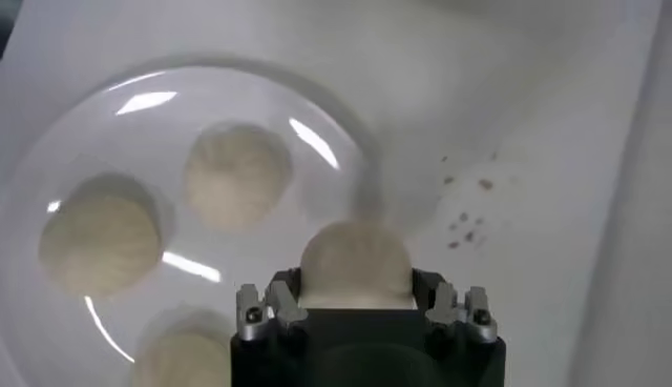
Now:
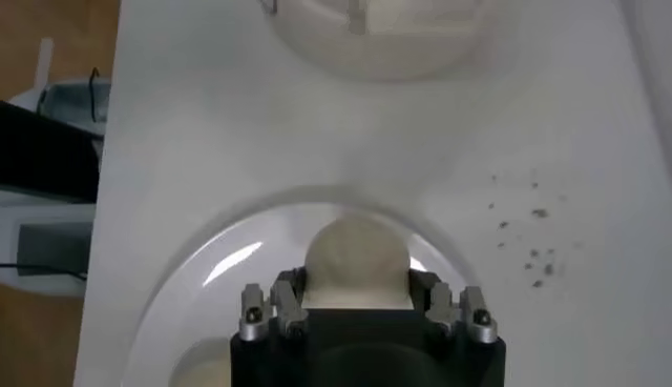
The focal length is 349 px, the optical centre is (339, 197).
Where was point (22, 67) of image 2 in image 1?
out of view
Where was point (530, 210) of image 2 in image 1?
[478, 179]
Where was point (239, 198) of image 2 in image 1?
[198, 51]
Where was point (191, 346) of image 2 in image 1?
[99, 178]
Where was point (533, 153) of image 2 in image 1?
[508, 125]
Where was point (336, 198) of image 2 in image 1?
[299, 91]
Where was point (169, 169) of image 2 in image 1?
out of view
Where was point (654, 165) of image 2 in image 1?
[607, 181]
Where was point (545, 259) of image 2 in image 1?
[471, 226]
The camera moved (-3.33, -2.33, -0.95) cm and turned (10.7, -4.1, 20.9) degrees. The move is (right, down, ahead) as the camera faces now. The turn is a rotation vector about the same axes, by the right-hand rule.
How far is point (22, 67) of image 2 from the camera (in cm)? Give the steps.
In image 1: out of view, so can't triangulate
Depth ≈ 121.0 cm
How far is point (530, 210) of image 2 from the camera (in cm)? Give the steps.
In image 1: (478, 179)
Lens distortion: small
Corrected for the turn = (478, 179) rotated by (-10.7, 4.1, -20.9) degrees = (502, 189)
Parallax in x = 502 - 530 = -28 px
Pixels from centre = 502 - 339 = 163 px
Depth = (focal length · move right - pixels from centre · move ahead) / parallax = (349 · (-3.33) - 163 · (-0.95)) / (-28) = (-1162.17 - (-154.85)) / (-28) = -1007.32 / (-28) = 36.0 cm
